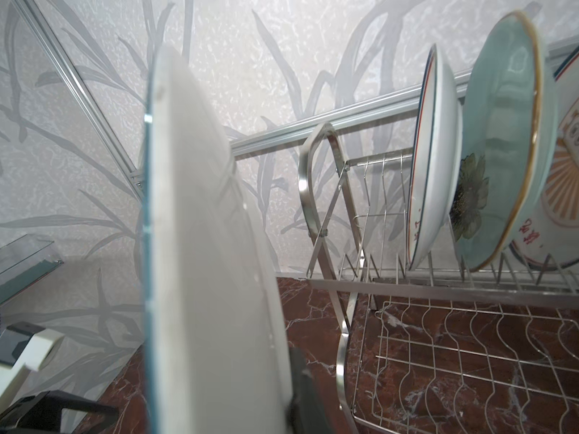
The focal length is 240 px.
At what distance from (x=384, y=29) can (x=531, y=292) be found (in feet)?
1.300

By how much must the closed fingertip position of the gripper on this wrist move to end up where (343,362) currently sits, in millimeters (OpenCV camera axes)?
(81, 137, 250)

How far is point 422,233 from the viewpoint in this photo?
0.196 m

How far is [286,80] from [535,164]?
42.8 centimetres

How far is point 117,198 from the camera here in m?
0.729

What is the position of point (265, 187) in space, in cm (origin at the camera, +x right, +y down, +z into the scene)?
(-6.8, -7.1, 64.3)

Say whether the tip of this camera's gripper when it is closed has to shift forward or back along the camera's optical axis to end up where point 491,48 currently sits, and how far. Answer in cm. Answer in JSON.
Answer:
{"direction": "forward", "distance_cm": 13.6}

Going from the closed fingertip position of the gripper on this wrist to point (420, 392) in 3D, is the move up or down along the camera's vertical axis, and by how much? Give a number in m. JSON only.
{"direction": "down", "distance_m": 0.220}

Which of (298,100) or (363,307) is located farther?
(363,307)

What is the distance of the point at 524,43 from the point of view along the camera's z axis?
174 millimetres

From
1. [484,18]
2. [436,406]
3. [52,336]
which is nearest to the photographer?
[52,336]

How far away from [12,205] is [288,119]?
67.1cm

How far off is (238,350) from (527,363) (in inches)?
21.49

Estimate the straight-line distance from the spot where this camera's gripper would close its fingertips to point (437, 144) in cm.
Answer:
15.9

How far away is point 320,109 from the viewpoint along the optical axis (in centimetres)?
49.5

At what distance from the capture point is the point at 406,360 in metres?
0.467

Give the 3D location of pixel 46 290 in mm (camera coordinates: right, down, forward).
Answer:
(-618, 174, 564)

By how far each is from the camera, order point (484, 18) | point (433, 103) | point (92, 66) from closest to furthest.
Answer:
point (433, 103)
point (484, 18)
point (92, 66)

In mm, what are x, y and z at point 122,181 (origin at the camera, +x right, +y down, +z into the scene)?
(-543, -107, 747)

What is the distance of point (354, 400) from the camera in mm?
431

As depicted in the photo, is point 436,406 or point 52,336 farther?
point 436,406

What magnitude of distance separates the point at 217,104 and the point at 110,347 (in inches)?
28.56

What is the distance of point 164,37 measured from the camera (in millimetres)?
510

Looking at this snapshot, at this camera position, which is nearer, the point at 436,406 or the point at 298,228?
the point at 436,406

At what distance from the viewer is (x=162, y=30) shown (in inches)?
19.84

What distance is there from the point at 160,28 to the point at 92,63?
0.259 m

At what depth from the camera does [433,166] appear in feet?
0.557
